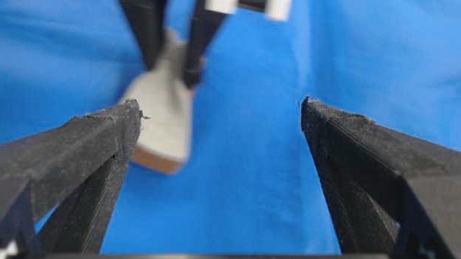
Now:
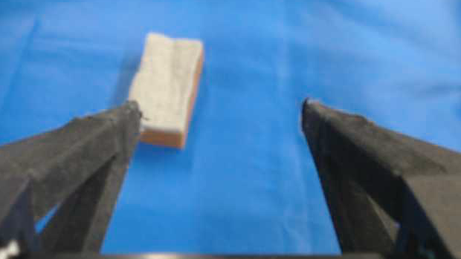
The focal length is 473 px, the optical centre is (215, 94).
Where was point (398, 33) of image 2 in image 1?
[445, 6]
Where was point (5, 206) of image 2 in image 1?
on the gripper
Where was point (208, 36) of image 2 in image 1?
hidden
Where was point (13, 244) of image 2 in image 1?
on the gripper
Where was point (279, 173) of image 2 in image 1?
[298, 196]
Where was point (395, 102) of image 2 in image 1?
[440, 99]
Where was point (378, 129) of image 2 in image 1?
on the gripper
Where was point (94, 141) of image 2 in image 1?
on the gripper
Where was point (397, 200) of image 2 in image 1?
on the gripper
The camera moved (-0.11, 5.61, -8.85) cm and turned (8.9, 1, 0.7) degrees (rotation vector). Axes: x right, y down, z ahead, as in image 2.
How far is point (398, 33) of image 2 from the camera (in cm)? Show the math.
Match in image 1: (445, 6)
Lens distortion: small
Without the rotation = (445, 6) rotated by (-8.9, -1, -0.7) degrees = (430, 78)
Parallax in y = 78 − 33 = 45 px
Pixels from centre = 78 − 94 = -16 px
Depth = (focal length × move down − pixels from centre × move ahead) ÷ parallax = (473 × 5.61 − (-16) × (-8.85)) ÷ 45 = (2653.53 − 141.6) ÷ 45 = 2511.93 ÷ 45 = 55.8 cm
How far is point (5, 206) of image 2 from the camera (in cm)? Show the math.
Match in image 1: it moves with the camera, so can't triangulate
Estimated depth ≈ 9.0 cm
